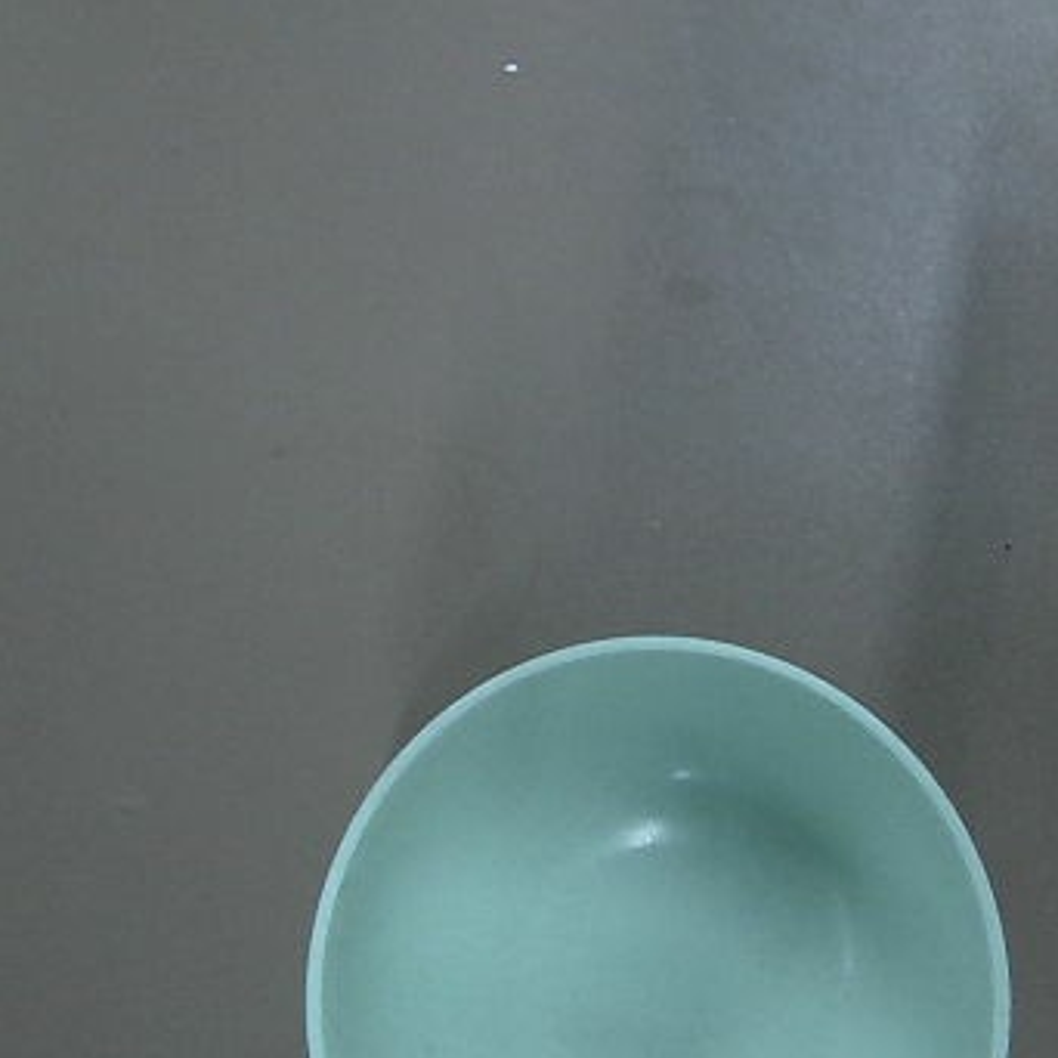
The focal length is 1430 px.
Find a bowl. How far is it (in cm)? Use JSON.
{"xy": [657, 994], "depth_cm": 32.4}
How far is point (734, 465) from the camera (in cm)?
35.9
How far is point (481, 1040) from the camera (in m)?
0.316
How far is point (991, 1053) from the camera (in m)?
0.268
